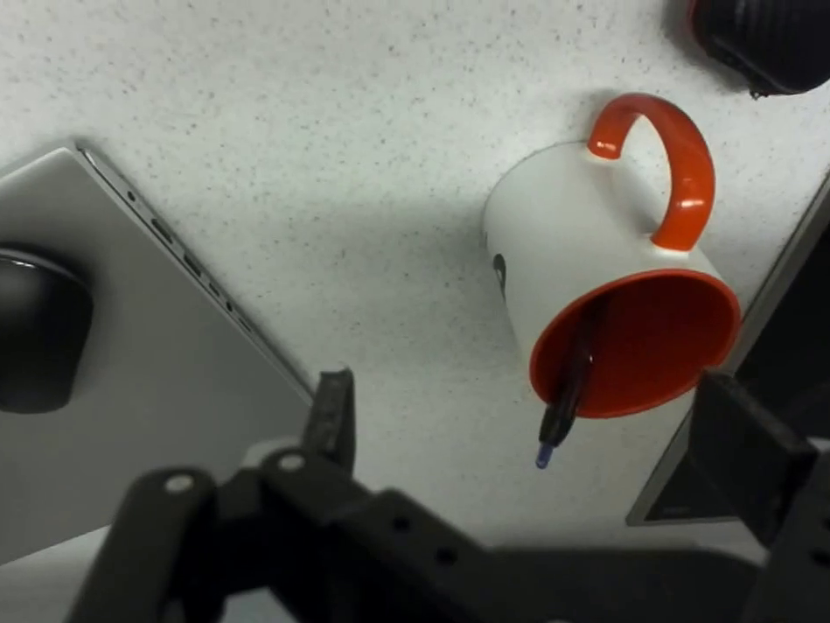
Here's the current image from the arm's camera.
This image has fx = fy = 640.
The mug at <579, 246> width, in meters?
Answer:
0.081 meters
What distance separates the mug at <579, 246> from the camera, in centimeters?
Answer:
24.7 centimeters
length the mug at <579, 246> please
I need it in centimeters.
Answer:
12.2 centimeters
